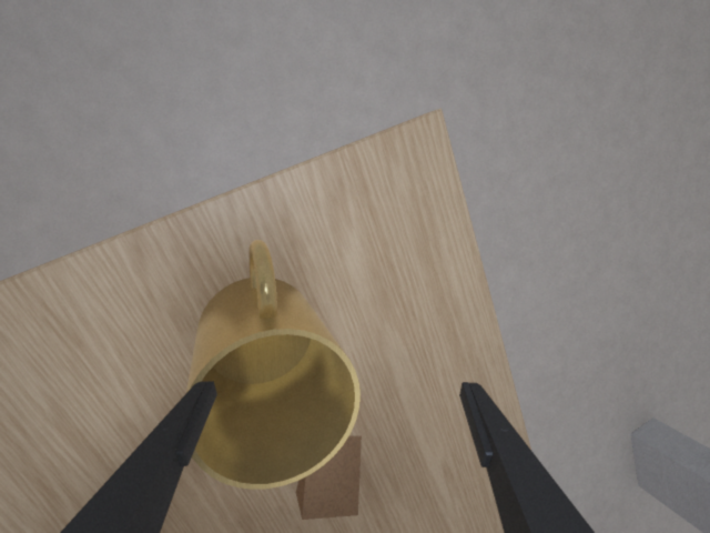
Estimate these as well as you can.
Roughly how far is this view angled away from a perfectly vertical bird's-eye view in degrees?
23°
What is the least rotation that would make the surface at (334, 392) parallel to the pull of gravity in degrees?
0°
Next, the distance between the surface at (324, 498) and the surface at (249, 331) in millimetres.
218 millimeters
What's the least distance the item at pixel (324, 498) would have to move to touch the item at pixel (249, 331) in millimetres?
64 millimeters
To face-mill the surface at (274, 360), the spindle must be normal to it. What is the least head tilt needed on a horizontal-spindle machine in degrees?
90°
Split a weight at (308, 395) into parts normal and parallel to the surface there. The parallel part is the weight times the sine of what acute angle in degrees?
90°
